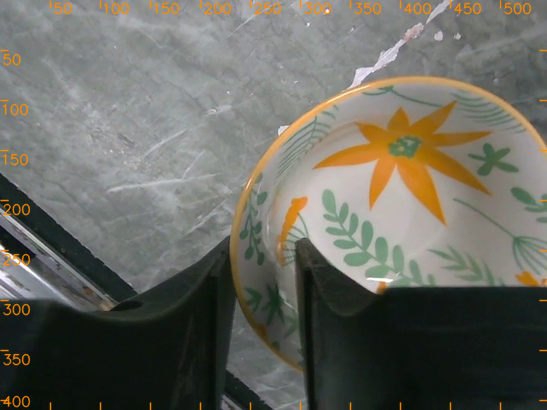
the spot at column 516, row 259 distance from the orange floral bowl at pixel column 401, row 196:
5.2 centimetres
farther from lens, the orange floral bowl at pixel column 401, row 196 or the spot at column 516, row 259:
the orange floral bowl at pixel column 401, row 196
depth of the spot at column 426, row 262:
16.1 centimetres
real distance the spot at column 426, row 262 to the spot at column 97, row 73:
17.5 centimetres
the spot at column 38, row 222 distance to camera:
16.8 centimetres
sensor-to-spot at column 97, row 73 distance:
14.7 centimetres
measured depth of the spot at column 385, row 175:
15.4 centimetres
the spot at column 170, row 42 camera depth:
14.5 centimetres
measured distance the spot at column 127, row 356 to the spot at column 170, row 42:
13.5 centimetres
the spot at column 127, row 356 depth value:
5.0 centimetres
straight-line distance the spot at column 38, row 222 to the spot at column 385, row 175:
17.2 centimetres
